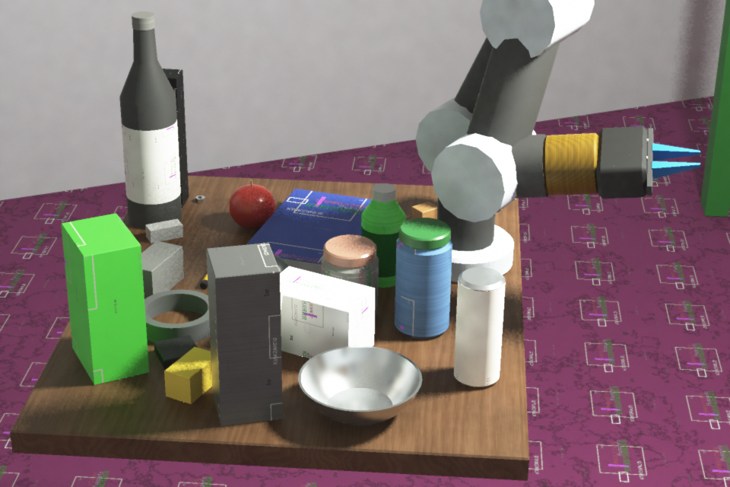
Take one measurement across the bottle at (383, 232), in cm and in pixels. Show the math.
Real size ~ 13.7 cm
Edges: (383, 183), (383, 287)
Size in the image = 287 - 183 = 104 px
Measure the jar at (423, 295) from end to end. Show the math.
Real size ~ 14.6 cm
Edges: (422, 338), (425, 218)
Size in the image = sqrt((425 - 422)**2 + (338 - 218)**2) = 120 px
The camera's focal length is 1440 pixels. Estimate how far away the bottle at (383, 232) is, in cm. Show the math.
Distance from the camera = focal length * real size / size in the image = 1440 * 13.7 / 104 = 189.7 cm
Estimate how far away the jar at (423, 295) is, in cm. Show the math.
Distance from the camera = focal length * real size / size in the image = 1440 * 14.6 / 120 = 175.2 cm
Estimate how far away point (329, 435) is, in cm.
156.7
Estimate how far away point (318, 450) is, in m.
1.55
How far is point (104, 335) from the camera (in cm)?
163.1
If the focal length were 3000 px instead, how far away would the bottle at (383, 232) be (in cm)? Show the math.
Distance from the camera = focal length * real size / size in the image = 3000 * 13.7 / 104 = 395.2 cm
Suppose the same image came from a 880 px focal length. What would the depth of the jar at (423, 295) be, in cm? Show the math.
Distance from the camera = focal length * real size / size in the image = 880 * 14.6 / 120 = 107.1 cm
